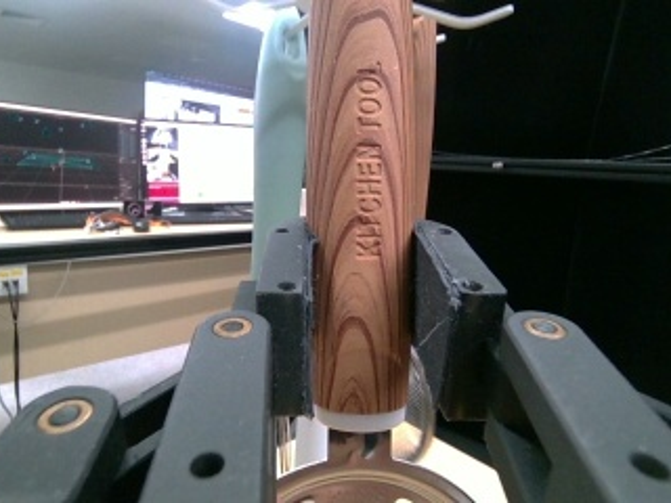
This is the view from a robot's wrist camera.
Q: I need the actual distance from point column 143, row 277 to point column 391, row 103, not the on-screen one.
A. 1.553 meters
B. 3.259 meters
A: A. 1.553 meters
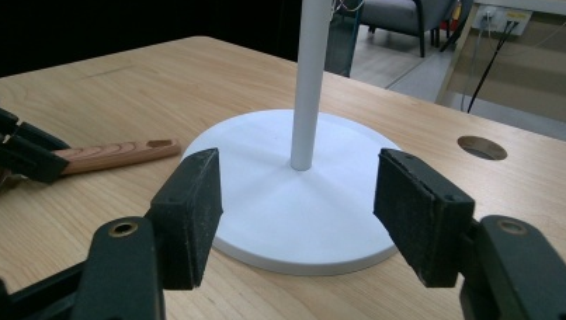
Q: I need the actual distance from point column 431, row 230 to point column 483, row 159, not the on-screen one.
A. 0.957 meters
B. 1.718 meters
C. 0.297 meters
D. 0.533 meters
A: C. 0.297 meters
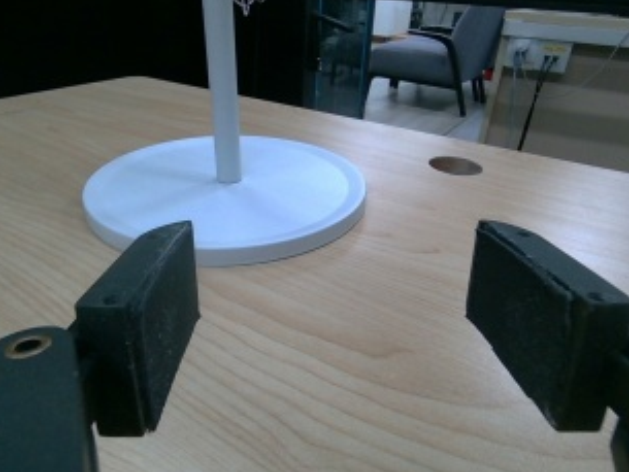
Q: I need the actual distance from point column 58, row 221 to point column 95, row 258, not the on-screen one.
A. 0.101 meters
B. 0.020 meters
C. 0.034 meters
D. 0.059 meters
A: D. 0.059 meters
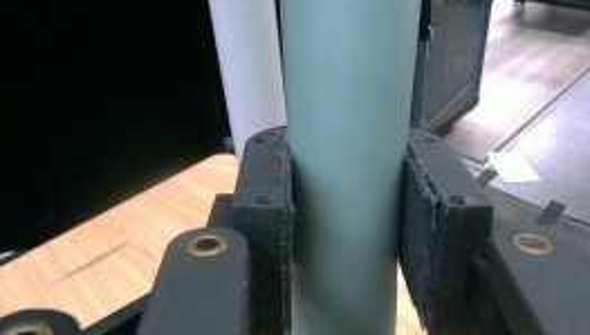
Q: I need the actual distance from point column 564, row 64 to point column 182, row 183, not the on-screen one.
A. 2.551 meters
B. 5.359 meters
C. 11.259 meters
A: A. 2.551 meters
